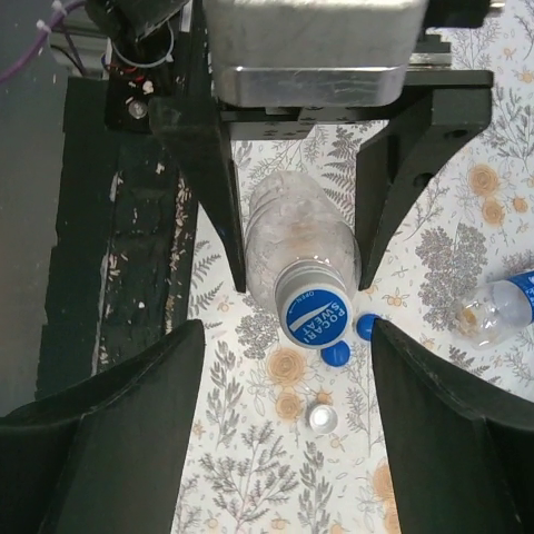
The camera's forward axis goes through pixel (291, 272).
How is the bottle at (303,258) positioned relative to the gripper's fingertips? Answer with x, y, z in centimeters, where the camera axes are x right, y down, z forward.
(0.7, -2.5, 5.0)
